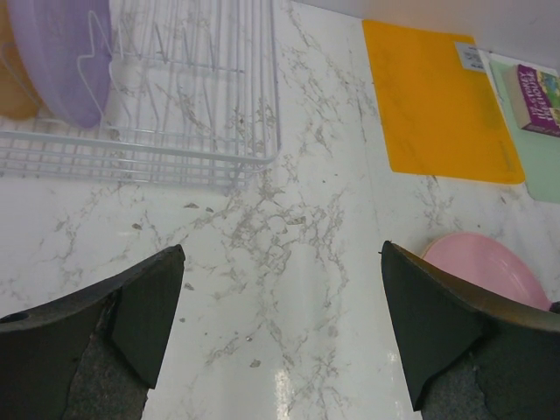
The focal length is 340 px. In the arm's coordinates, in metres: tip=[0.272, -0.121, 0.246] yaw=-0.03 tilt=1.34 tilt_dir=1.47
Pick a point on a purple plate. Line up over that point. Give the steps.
Purple plate: at (55, 31)
Where the gripper would land: (214, 324)
Offset right in the picture ≈ -0.160 m
Offset up in the picture ≈ 0.198 m
Picture right, in the arm's axes = (cos(yaw), sin(yaw)) = (cos(-0.03), sin(-0.03)) = (1.000, -0.030)
Picture up, in the arm's axes = (-sin(yaw), cos(yaw)) = (0.030, 1.000)
Move = offset right × picture right + offset up × picture up = -0.160 × (1.000, -0.030) + 0.198 × (0.030, 1.000) = (-0.154, 0.203) m
Goal = tip + move = (0.272, -0.121) + (-0.154, 0.203) = (0.118, 0.082) m
Distance to move = √((-0.154)² + 0.203²) = 0.255 m
Lined up to begin with (within 0.02 m)? 0.255 ≥ 0.02, so no
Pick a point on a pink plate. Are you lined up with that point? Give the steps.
Pink plate: at (473, 257)
Where the gripper would land: (214, 324)
Offset right in the picture ≈ 0.340 m
Offset up in the picture ≈ 0.096 m
Picture right, in the arm's axes = (cos(yaw), sin(yaw)) = (cos(-0.03), sin(-0.03)) = (1.000, -0.030)
Picture up, in the arm's axes = (-sin(yaw), cos(yaw)) = (0.030, 1.000)
Move = offset right × picture right + offset up × picture up = 0.340 × (1.000, -0.030) + 0.096 × (0.030, 1.000) = (0.343, 0.086) m
Goal = tip + move = (0.272, -0.121) + (0.343, 0.086) = (0.615, -0.035) m
Distance to move = √(0.343² + 0.086²) = 0.354 m
Lined up (within 0.02 m)? 0.354 ≥ 0.02, so no
